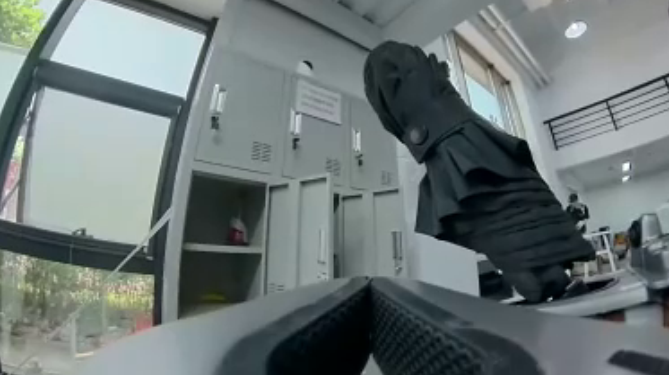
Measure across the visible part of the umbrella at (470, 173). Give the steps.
Real size ≈ 9.4 cm
Opposite edges: (418, 207), (524, 140)
Size in pixels = √((524 - 418)² + (207 - 140)²) = 125 px
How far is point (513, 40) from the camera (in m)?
5.04
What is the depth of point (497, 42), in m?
5.05
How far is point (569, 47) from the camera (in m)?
5.49
